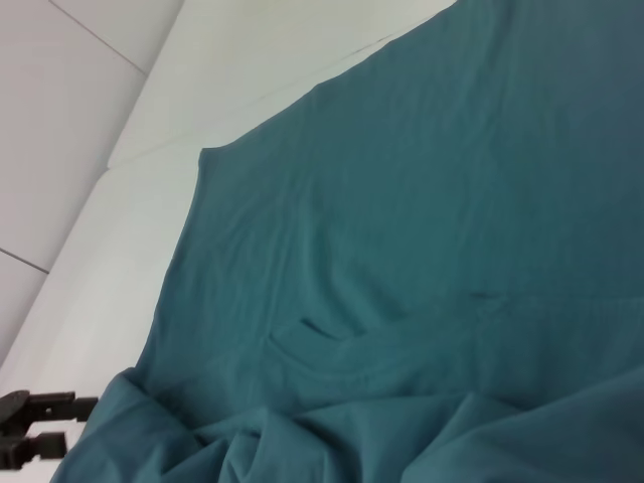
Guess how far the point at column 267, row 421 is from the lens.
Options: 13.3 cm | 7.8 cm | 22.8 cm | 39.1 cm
39.1 cm
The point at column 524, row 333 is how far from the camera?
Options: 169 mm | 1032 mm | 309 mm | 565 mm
309 mm
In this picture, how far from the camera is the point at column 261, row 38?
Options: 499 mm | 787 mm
787 mm
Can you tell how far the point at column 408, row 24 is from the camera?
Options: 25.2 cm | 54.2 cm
54.2 cm
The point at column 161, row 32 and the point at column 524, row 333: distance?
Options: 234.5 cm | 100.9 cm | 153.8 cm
100.9 cm
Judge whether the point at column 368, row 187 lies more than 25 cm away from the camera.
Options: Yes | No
Yes
